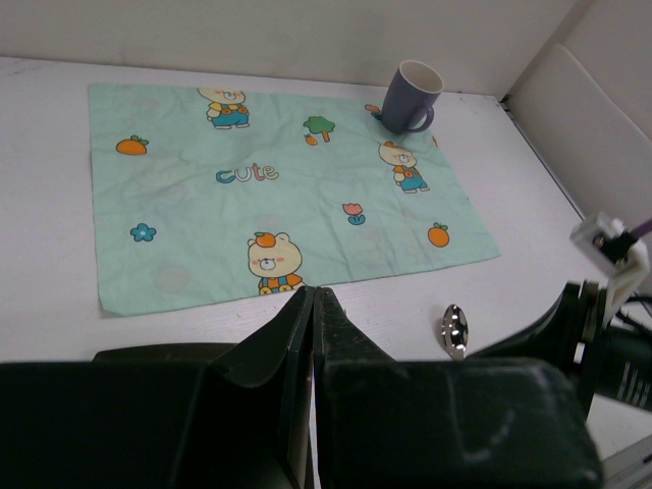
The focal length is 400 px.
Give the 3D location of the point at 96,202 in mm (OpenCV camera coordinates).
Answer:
(-269, -56, 457)

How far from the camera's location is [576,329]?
0.969 ft

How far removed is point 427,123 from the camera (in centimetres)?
68.3

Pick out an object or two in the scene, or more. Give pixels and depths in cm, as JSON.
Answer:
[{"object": "mug", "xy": [413, 97], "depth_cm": 63.6}, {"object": "cloth", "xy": [276, 183], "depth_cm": 55.7}]

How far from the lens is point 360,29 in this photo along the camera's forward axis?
25.98 inches

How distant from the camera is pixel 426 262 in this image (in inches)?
22.45

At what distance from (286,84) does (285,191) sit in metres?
0.24

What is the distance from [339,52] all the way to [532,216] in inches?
17.64

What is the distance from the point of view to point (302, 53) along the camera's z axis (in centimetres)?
66.7

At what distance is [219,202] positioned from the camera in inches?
20.10

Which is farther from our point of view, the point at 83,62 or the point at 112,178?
the point at 83,62

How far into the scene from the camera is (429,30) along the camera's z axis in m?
0.70

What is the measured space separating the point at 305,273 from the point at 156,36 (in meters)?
0.41

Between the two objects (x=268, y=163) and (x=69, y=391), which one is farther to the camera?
(x=268, y=163)

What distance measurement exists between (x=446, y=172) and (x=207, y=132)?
0.40 meters

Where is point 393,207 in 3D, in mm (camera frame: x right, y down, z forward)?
(98, -65, 606)

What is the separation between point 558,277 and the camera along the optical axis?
648mm

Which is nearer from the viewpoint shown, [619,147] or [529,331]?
[529,331]
